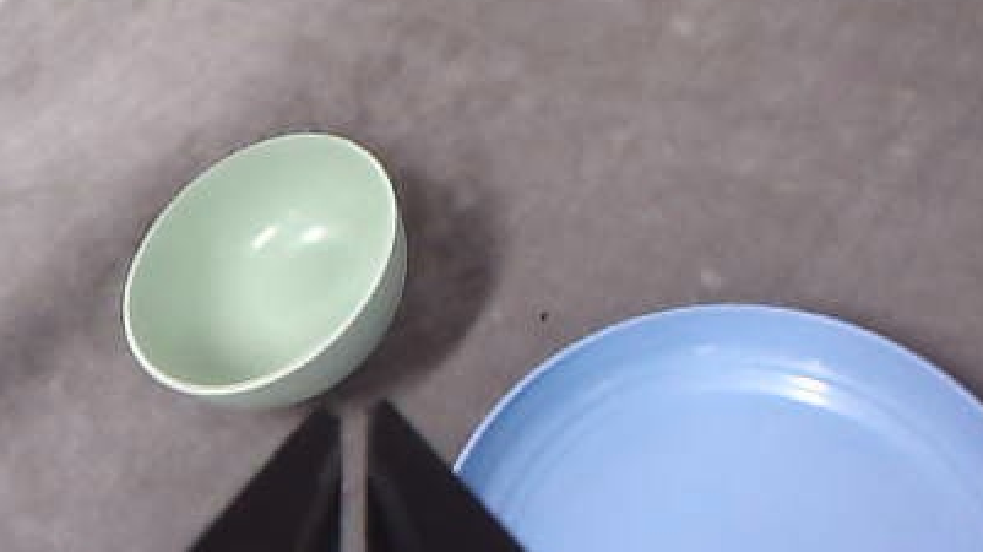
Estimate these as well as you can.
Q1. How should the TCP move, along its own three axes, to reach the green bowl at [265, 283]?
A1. left by 4.1 centimeters, down by 17.4 centimeters, forward by 38.3 centimeters

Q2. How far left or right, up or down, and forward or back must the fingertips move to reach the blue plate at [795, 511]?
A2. right by 15.0 centimeters, down by 16.9 centimeters, forward by 20.3 centimeters

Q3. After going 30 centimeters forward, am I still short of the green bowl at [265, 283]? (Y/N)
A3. Y

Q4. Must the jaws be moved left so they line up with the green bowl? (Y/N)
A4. Y

